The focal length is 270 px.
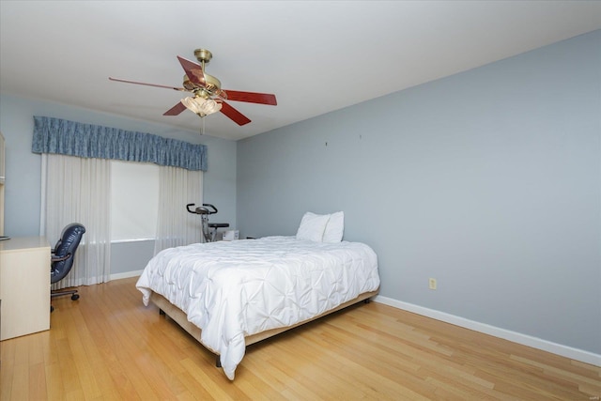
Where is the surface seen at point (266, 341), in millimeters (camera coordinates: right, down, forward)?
(-295, 1213, 2295)

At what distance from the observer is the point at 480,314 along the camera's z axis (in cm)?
251

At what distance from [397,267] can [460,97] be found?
1.93 metres

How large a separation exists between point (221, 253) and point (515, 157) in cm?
283

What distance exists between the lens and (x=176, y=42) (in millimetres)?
2199

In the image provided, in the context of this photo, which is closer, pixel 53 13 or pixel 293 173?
pixel 53 13

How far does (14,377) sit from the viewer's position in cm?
175

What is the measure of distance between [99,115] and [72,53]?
6.00ft

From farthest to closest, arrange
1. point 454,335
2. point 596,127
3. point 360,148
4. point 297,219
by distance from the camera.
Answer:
point 297,219
point 360,148
point 454,335
point 596,127

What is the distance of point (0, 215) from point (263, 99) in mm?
3406

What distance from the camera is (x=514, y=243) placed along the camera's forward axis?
7.71 ft

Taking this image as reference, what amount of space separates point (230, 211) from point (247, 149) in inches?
52.0

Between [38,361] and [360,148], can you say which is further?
[360,148]

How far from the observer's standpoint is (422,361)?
2008mm

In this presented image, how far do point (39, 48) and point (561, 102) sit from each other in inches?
173

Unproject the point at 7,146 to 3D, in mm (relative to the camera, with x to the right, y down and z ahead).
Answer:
(-3636, -675, 3301)

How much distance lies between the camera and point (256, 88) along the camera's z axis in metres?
3.06

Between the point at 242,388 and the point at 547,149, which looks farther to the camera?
the point at 547,149

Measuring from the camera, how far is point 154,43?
2.22 m

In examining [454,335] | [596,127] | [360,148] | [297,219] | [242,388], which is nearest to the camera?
[242,388]

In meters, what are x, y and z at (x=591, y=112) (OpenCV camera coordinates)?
(2.22, -0.67, 2.03)

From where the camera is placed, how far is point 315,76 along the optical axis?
281cm

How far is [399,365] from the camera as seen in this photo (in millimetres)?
1946
